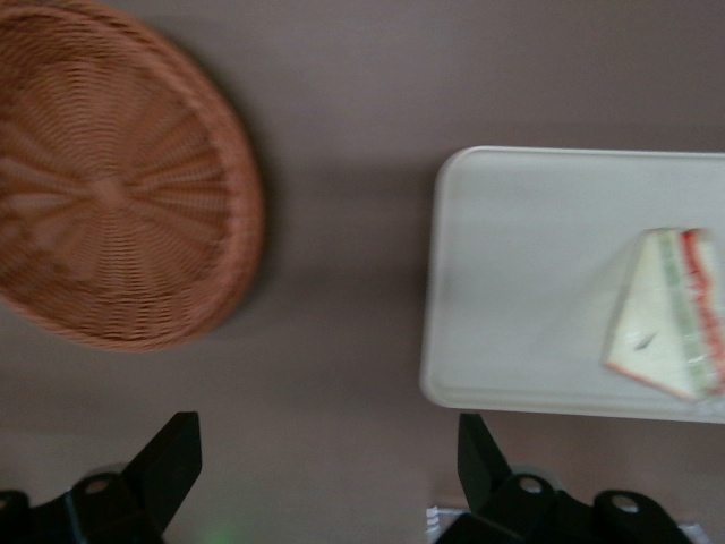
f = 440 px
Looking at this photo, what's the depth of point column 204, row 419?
Roughly 510 millimetres.

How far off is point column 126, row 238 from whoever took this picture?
420 millimetres.

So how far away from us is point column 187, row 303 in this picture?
Close to 419 millimetres.

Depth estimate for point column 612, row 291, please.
It's roughly 411 millimetres from the lens.

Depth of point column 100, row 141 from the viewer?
Around 386 millimetres.

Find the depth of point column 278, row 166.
392 millimetres from the camera.

